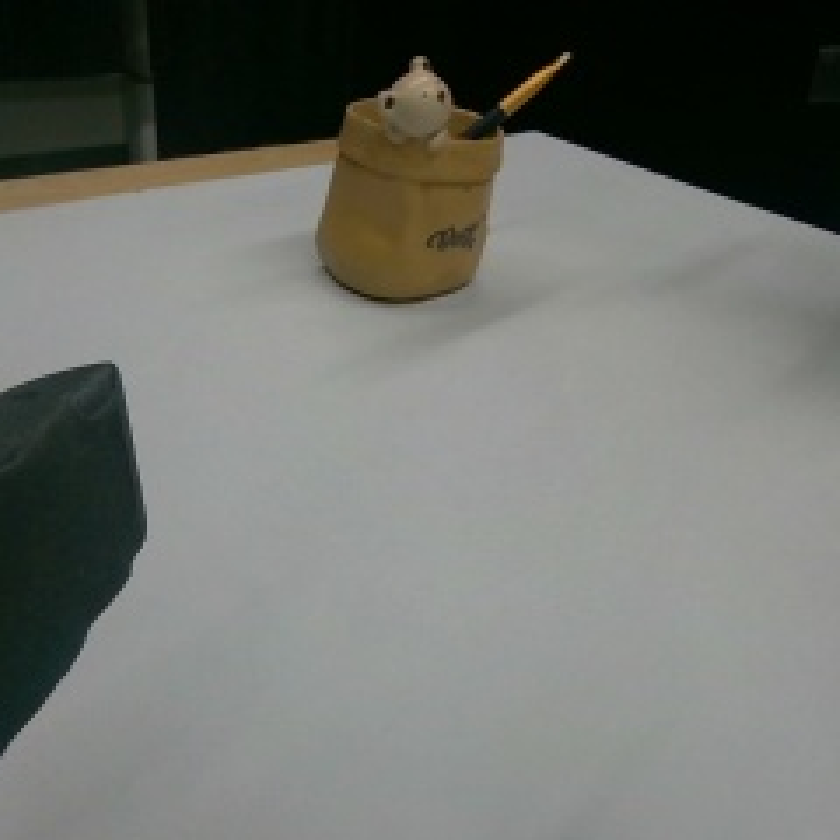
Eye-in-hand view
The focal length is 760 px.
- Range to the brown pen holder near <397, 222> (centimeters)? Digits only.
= 34.3
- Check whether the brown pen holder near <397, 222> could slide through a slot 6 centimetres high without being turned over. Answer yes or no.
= no
